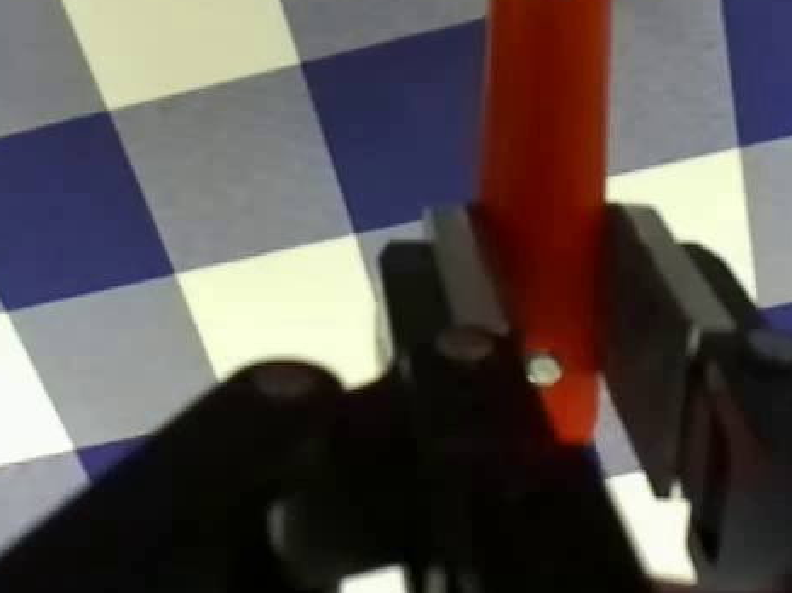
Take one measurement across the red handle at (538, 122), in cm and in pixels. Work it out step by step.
True size: about 1.5 cm
Opposite edges: (485, 120), (607, 125)
Apparent size = sqrt((607 - 485)^2 + (125 - 120)^2) = 122 px
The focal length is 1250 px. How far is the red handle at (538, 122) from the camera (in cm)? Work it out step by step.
Distance = focal length * true size / apparent size = 1250 * 1.5 / 122 = 15.4 cm
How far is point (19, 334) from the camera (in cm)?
28.5
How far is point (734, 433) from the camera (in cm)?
11.3
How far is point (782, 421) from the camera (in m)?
0.113
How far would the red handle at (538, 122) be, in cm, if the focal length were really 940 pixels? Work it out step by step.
Distance = focal length * true size / apparent size = 940 * 1.5 / 122 = 11.6 cm
